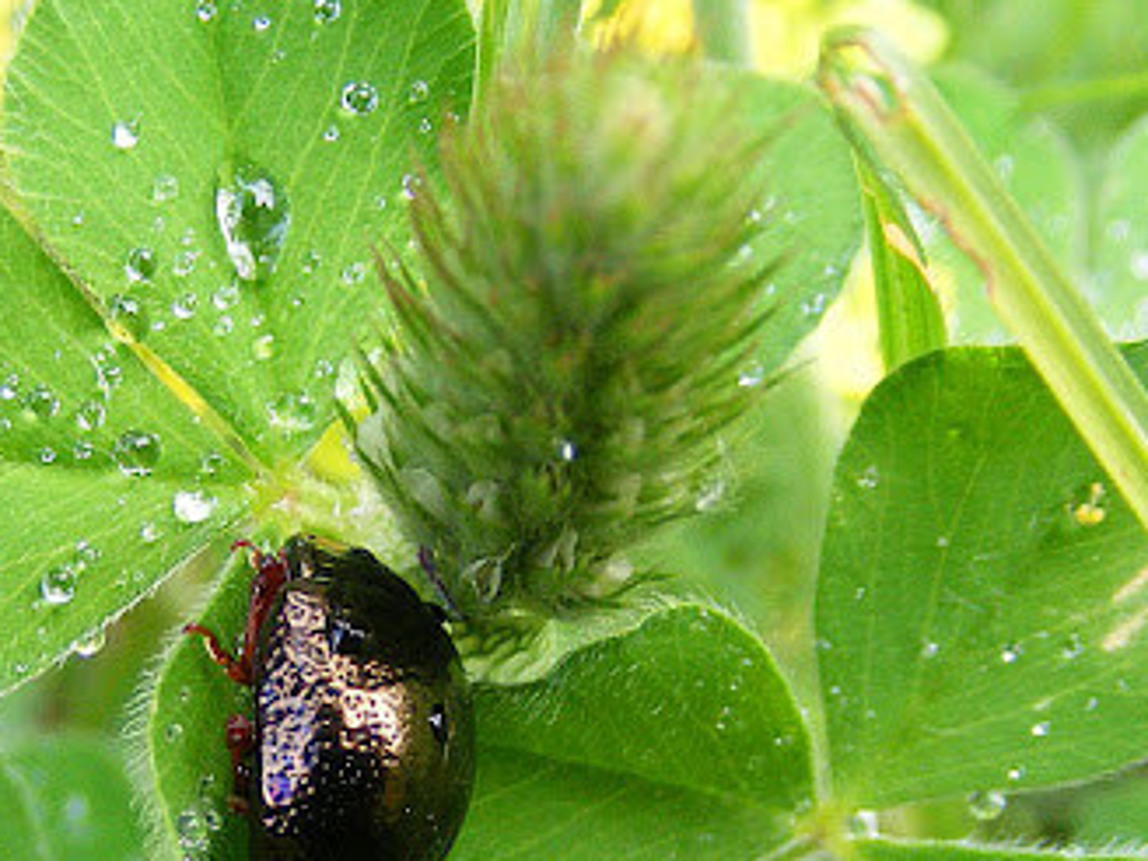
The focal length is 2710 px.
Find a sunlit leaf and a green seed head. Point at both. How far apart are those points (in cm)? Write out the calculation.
Sunlit leaf: pixel (1034, 575), depth ≈ 6.7 cm
Green seed head: pixel (565, 337), depth ≈ 5.6 cm
Difference in the image plane ≈ 1.4 cm
Depth difference = 6.7 - 5.6 = 1.1 cm
Straight-line distance = sqrt(difference in the image plane^2 + depth difference^2) = sqrt(1.4^2 + 1.1^2) = 1.8 cm
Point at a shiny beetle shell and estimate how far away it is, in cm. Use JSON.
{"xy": [348, 740], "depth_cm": 6.0}
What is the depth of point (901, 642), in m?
0.068
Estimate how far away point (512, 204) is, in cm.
5.4
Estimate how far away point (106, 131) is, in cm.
6.6
